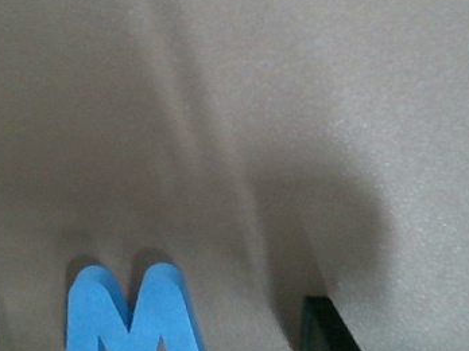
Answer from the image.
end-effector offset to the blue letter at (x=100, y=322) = left 1.1 cm, up 1.1 cm, back 2.3 cm
